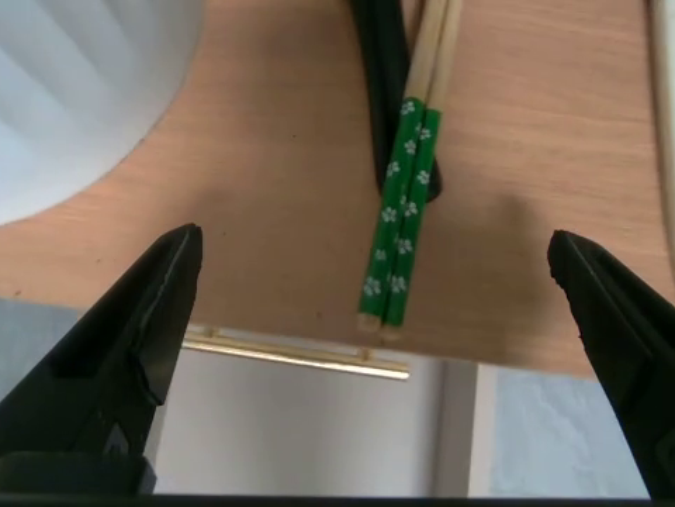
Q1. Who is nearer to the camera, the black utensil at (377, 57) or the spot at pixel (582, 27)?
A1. The black utensil at (377, 57) is closer to the camera.

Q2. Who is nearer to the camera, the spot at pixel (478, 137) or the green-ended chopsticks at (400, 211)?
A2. The green-ended chopsticks at (400, 211) are closer to the camera.

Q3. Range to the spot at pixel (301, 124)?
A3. 170 millimeters from the camera.

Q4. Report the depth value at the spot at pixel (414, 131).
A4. Looks like 157 millimeters.

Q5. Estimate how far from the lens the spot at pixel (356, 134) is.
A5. Close to 170 millimeters.

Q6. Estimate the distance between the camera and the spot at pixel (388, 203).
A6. Close to 150 millimeters.

